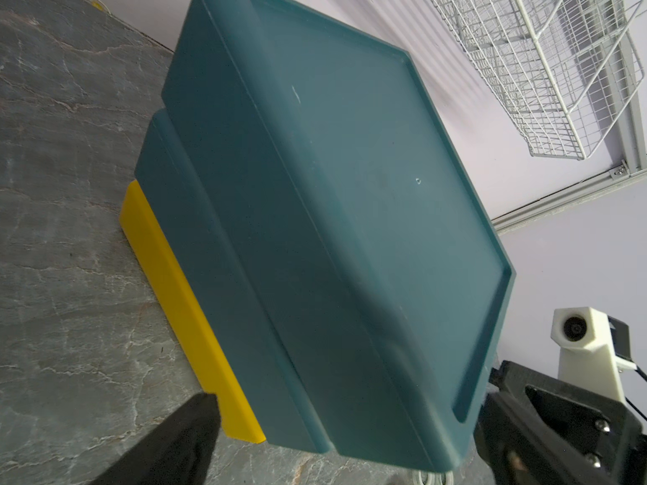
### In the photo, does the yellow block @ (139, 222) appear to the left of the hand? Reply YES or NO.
YES

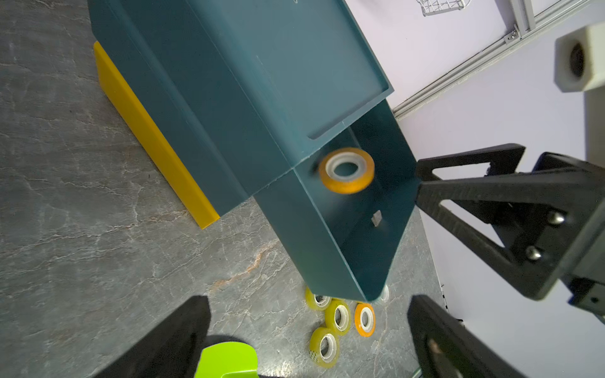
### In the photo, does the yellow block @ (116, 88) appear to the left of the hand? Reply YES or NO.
YES

